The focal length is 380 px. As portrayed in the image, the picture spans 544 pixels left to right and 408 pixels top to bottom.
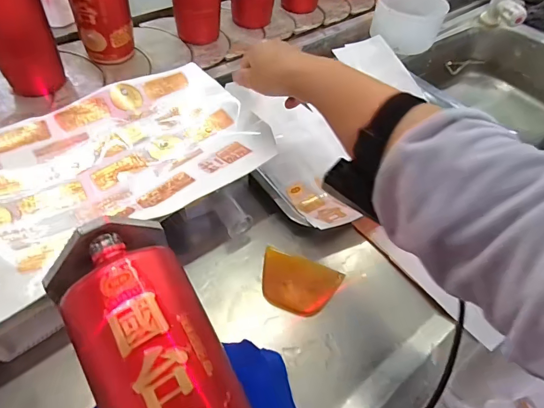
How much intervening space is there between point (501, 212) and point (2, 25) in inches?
22.40

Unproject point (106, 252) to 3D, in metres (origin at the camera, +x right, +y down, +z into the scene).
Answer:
(-0.123, 0.035, 0.280)

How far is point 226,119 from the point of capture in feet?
1.55

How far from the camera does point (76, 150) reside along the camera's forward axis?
0.42 meters

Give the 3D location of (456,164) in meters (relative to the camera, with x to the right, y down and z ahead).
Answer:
(0.119, -0.026, 0.247)

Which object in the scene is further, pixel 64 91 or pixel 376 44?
pixel 376 44

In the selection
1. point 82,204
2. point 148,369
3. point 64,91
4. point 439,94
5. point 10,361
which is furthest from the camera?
point 439,94

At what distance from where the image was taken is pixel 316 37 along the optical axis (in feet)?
2.22

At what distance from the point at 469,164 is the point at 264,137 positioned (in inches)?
9.77

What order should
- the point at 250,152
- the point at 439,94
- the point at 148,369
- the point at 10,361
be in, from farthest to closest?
the point at 439,94 > the point at 250,152 > the point at 10,361 > the point at 148,369

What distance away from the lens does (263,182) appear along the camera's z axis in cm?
47.1

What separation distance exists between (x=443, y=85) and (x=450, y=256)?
0.74 meters

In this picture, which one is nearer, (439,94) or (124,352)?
(124,352)

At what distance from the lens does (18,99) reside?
51.2cm

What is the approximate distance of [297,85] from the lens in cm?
35.0

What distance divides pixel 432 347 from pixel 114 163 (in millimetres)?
379

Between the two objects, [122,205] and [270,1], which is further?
[270,1]

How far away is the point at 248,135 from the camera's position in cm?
45.2

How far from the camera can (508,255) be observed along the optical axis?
0.23m

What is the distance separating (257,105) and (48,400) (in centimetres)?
43.3

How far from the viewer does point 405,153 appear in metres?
0.27

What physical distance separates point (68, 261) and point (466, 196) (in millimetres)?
285

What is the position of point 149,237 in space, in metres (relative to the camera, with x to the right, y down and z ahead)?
(-0.107, 0.028, 0.329)
